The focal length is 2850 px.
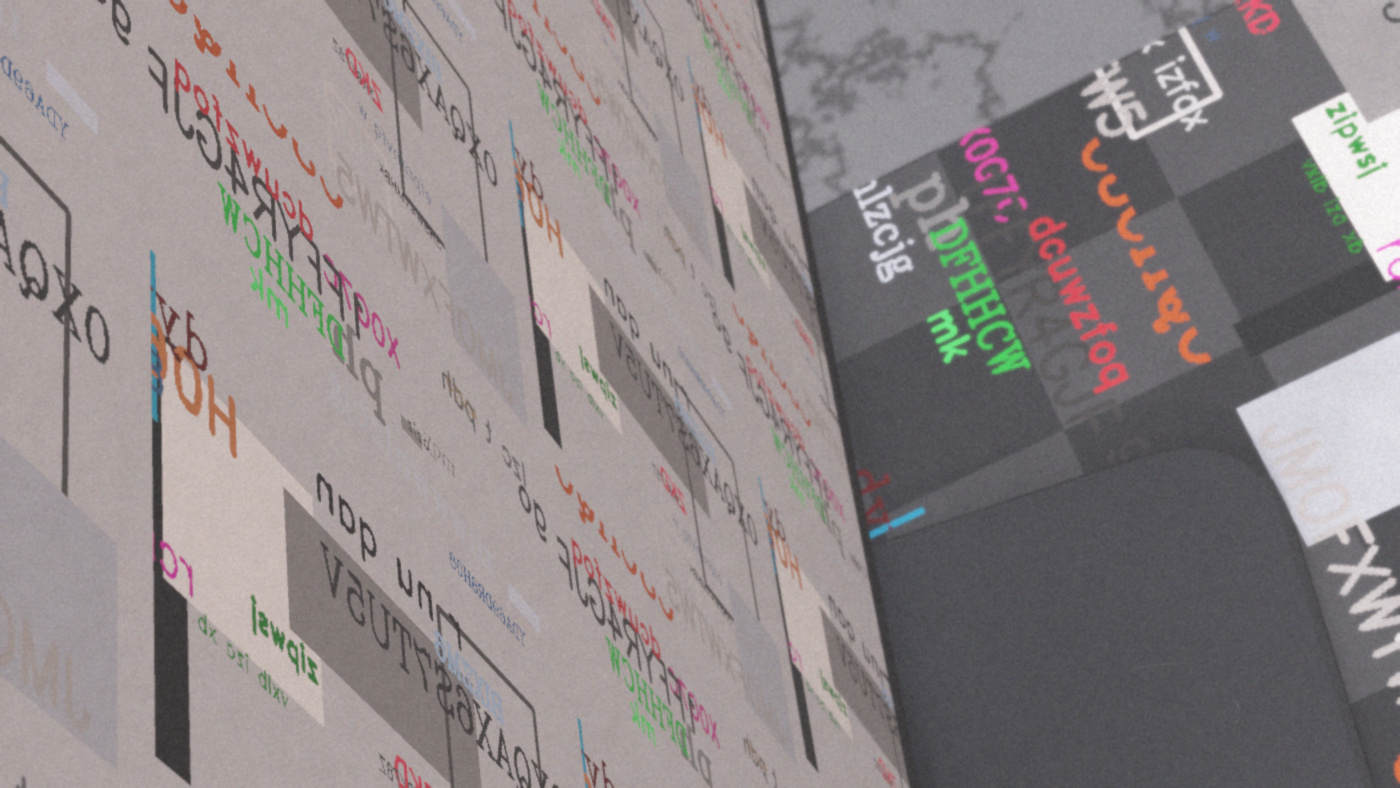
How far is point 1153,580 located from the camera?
64.5cm

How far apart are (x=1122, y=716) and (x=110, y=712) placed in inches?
16.16

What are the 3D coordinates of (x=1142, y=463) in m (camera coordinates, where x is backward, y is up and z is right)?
(-0.663, -0.016, 0.103)

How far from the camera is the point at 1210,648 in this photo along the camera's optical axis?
0.630 metres

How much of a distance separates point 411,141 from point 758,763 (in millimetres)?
123

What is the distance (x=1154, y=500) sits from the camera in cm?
65.6

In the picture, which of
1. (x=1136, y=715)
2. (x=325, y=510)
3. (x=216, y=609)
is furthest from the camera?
(x=1136, y=715)

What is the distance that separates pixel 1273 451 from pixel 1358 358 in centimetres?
3.1

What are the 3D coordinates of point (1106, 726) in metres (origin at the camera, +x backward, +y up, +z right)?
(-0.630, -0.073, 0.090)

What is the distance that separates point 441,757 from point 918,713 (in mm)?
341

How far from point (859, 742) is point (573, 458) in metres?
0.137

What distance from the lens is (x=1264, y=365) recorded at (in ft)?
2.221

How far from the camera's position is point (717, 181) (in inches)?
22.44

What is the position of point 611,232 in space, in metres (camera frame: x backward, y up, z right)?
(-0.474, 0.027, -0.015)

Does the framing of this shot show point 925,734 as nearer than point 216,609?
No

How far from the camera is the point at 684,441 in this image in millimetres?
474

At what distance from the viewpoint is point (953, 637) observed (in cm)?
65.7

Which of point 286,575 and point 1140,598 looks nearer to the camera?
point 286,575

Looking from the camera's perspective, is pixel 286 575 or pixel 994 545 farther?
pixel 994 545

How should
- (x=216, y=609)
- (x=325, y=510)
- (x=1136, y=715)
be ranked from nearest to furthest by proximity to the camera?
(x=216, y=609)
(x=325, y=510)
(x=1136, y=715)

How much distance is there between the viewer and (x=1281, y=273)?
68.9cm

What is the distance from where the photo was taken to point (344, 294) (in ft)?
1.115

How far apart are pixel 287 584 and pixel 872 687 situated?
270 millimetres
